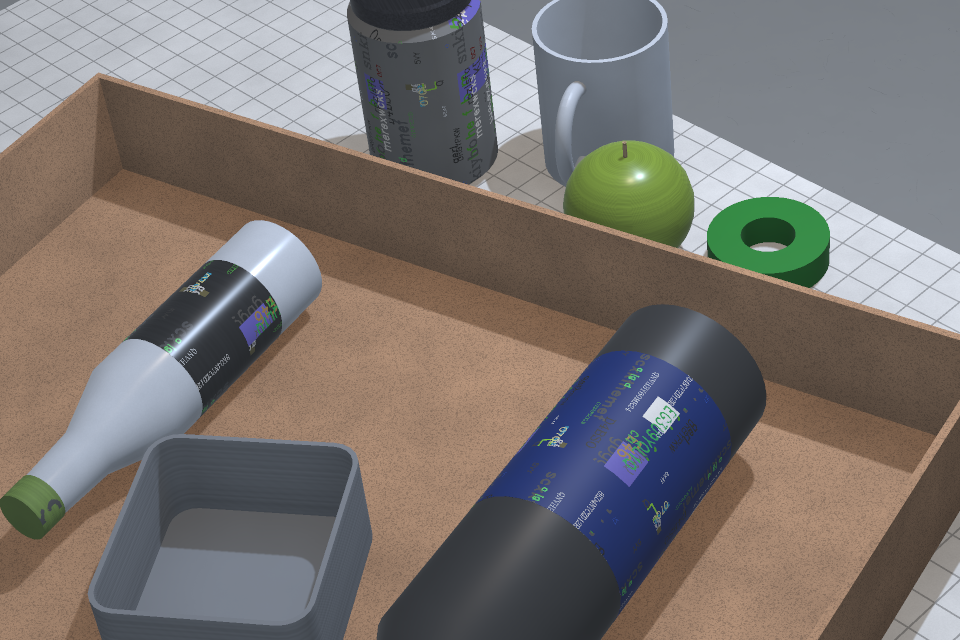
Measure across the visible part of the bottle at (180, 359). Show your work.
Actual span ≈ 23.5 cm
Endpoints: (13, 526), (299, 241)
Span in the image = √((299 - 13)² + (526 - 241)²) = 404 px
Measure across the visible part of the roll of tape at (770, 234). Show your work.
Actual span ≈ 7.4 cm
Endpoints: (714, 217), (829, 252)
Span in the image = √((829 - 714)² + (252 - 217)²) = 120 px
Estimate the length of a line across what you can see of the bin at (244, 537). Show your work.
Actual span ≈ 13.6 cm
Endpoints: (110, 537), (372, 537)
Span in the image = 372 - 110 = 262 px
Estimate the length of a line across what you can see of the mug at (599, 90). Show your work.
Actual span ≈ 8.0 cm
Endpoints: (538, 94), (670, 87)
Span in the image = √((670 - 538)² + (94 - 87)²) = 132 px
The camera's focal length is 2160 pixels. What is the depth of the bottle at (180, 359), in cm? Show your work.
Distance from the camera = focal length × actual span / span in the image = 2160 × 23.5 / 404 = 125.6 cm
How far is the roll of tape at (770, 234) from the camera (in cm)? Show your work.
Distance from the camera = focal length × actual span / span in the image = 2160 × 7.4 / 120 = 133.2 cm
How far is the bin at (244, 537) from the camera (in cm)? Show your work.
Distance from the camera = focal length × actual span / span in the image = 2160 × 13.6 / 262 = 112.1 cm
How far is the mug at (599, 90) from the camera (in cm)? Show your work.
Distance from the camera = focal length × actual span / span in the image = 2160 × 8.0 / 132 = 130.9 cm
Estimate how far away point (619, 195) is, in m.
1.236
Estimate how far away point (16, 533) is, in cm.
116.4
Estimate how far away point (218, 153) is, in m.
1.342
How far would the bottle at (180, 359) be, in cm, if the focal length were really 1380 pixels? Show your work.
Distance from the camera = focal length × actual span / span in the image = 1380 × 23.5 / 404 = 80.3 cm
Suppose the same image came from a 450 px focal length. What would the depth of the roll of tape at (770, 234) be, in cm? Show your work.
Distance from the camera = focal length × actual span / span in the image = 450 × 7.4 / 120 = 27.8 cm
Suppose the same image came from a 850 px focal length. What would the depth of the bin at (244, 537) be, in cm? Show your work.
Distance from the camera = focal length × actual span / span in the image = 850 × 13.6 / 262 = 44.1 cm
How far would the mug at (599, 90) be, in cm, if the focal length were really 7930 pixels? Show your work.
Distance from the camera = focal length × actual span / span in the image = 7930 × 8.0 / 132 = 480.6 cm
